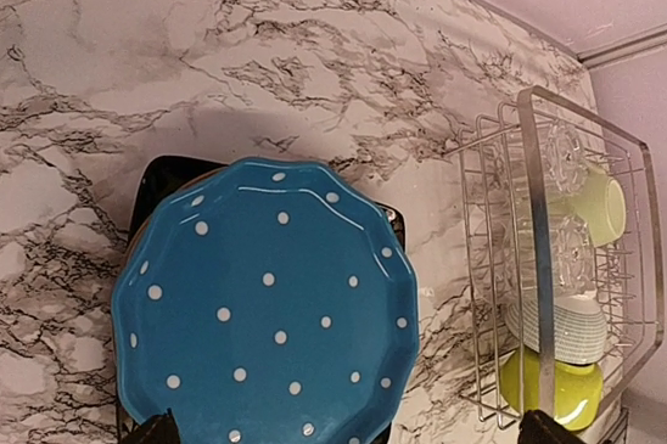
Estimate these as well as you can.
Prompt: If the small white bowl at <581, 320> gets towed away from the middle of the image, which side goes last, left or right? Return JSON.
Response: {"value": "left"}

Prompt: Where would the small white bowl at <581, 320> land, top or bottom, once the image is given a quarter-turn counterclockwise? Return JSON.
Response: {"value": "top"}

